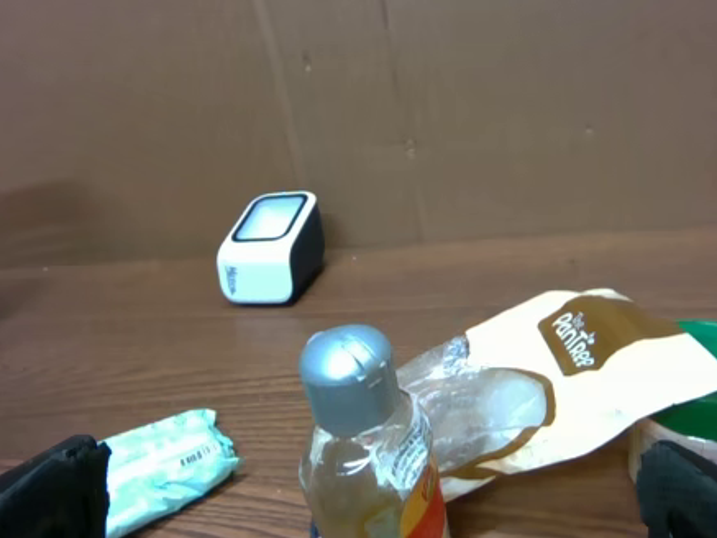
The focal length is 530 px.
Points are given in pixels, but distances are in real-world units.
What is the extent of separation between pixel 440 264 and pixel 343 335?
0.421 m

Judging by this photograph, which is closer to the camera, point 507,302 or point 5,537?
point 5,537

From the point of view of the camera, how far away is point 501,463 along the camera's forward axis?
258 millimetres

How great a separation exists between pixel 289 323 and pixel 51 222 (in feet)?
1.743

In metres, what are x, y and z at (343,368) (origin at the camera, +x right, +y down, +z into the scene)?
(-0.004, 0.031, 0.167)

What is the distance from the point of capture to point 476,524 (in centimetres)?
28.6

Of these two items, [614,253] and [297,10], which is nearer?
[614,253]

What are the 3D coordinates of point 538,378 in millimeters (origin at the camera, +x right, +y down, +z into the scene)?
(101, 61, 293)

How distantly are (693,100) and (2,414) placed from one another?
27.78 inches

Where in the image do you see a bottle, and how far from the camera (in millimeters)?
[366,455], 176 millimeters

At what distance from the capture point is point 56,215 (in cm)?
84.1

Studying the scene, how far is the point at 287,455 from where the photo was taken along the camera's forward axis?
367 millimetres

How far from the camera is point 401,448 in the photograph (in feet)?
0.591

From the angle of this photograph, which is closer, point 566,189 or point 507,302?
point 507,302

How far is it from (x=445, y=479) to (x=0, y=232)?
907 mm

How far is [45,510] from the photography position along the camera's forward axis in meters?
0.080

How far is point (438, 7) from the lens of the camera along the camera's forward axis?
20.86 inches

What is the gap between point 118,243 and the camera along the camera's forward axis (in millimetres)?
823
